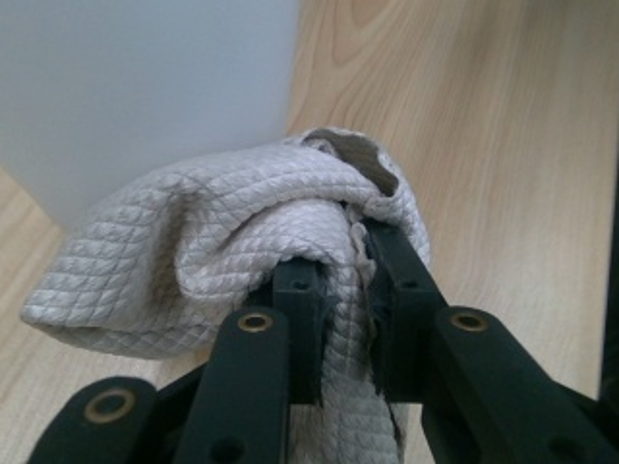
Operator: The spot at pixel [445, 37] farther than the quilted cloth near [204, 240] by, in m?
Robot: 0.121 m farther.
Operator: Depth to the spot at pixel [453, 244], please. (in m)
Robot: It's 0.166 m away.
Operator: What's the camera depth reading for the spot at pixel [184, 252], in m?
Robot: Close to 0.091 m.
